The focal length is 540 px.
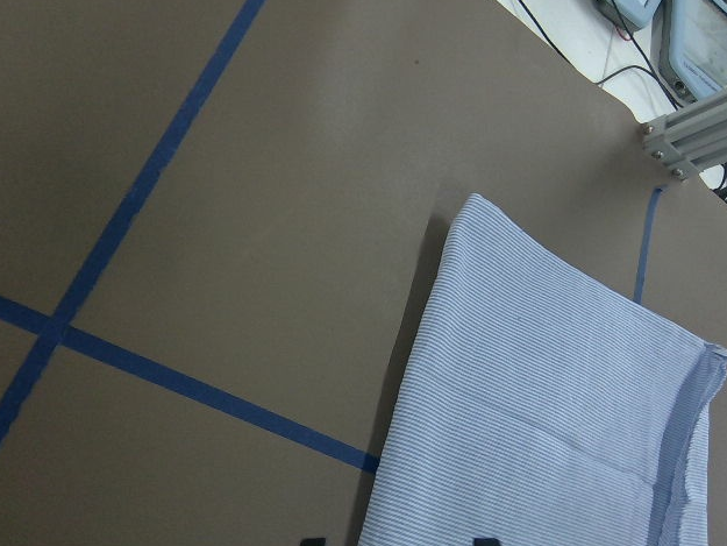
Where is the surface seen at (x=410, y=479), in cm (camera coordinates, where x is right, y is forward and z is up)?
(2.7, 31.8, -12.1)

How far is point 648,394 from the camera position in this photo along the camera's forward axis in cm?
45.9

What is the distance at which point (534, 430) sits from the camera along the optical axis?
381mm

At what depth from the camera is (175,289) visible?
289 mm

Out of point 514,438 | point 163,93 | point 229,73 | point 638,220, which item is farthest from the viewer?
point 638,220

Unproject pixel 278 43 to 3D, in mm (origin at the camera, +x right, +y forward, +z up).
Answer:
(-56, 355, 150)

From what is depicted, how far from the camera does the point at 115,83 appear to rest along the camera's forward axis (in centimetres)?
29.8

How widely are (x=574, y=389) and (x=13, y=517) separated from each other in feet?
1.18

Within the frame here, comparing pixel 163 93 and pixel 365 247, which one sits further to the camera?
pixel 365 247

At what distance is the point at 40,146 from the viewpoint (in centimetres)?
27.2

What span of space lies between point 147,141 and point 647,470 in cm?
44.0

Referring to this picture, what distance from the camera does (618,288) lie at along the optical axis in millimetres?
471

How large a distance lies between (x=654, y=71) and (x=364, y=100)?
1.938 ft

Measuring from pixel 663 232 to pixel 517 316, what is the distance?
0.22 meters

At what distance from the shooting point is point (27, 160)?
0.879ft

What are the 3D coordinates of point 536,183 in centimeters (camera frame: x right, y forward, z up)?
(14.4, 44.9, 7.4)

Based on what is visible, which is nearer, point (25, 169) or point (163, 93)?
point (25, 169)

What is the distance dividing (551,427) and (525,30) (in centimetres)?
34.2

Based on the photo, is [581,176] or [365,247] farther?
[581,176]

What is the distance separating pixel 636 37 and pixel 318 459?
2.505 ft

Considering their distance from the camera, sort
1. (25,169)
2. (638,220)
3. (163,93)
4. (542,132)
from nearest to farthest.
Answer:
(25,169) → (163,93) → (542,132) → (638,220)

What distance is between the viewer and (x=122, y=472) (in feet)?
0.85

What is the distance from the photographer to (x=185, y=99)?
1.033 ft
